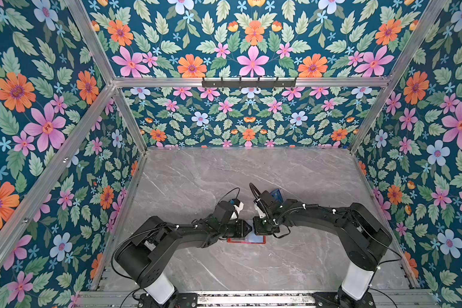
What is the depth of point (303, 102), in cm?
104.6
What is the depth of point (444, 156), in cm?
73.0
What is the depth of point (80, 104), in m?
0.80
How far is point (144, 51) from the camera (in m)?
0.86
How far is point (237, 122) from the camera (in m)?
1.15
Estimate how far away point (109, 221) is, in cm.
98.0
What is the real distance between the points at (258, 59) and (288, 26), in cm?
15.5
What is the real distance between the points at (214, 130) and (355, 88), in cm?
69.7
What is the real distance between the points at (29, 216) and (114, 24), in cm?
68.6
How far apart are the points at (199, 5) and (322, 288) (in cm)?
107.4
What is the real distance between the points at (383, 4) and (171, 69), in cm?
79.9
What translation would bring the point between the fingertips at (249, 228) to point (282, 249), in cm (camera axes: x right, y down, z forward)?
13.2, 7.8, -2.5
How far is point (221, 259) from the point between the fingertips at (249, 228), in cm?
16.3
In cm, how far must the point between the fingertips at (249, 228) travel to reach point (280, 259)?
16.6
